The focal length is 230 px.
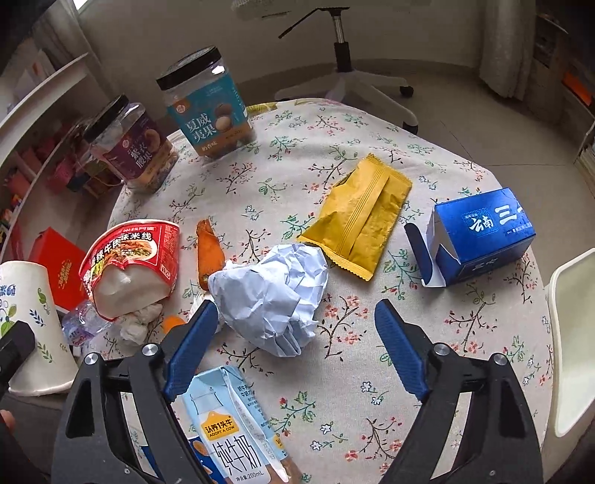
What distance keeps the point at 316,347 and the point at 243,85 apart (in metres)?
1.220

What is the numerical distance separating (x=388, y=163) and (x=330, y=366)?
0.221 metres

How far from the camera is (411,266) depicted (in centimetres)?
18.5

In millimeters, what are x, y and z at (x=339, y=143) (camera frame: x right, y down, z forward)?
(54, -129, 273)

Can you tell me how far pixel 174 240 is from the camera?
23.7cm

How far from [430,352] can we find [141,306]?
0.799 ft

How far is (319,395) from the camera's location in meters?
0.152

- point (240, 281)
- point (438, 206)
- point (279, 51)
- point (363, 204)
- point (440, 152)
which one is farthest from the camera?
point (279, 51)

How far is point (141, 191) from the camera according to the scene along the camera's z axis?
1.049 ft

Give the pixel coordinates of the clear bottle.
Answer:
(83, 324)

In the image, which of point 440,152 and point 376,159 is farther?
point 440,152

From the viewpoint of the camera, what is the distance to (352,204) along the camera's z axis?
0.203 meters

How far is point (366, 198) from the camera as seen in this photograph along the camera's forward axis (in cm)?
20.3

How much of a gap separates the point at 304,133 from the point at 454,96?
99.4 cm

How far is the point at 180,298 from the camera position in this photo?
21.9 centimetres

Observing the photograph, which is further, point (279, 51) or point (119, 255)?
point (279, 51)

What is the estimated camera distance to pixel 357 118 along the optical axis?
1.037 ft

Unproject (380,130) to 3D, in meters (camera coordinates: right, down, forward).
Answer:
(0.129, -0.176, 0.311)
